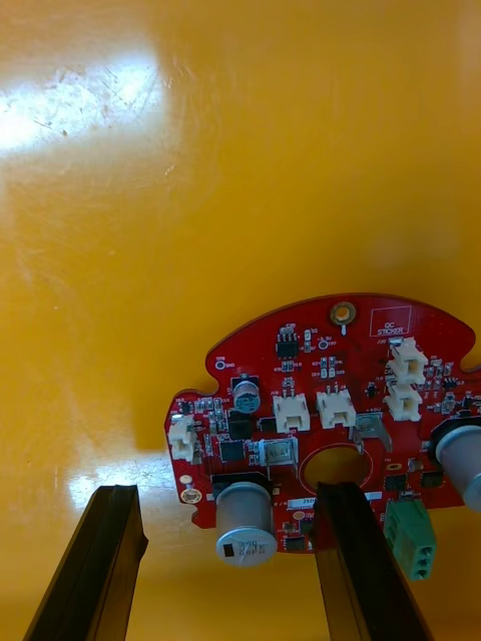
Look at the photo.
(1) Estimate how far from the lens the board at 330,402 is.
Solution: Roughly 98 millimetres.
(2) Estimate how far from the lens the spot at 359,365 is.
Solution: Roughly 99 millimetres.
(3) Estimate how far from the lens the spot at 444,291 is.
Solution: Roughly 105 millimetres.
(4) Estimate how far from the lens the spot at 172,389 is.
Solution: Roughly 112 millimetres.
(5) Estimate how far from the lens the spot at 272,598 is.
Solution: Roughly 135 millimetres.
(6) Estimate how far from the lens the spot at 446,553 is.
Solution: Roughly 130 millimetres.
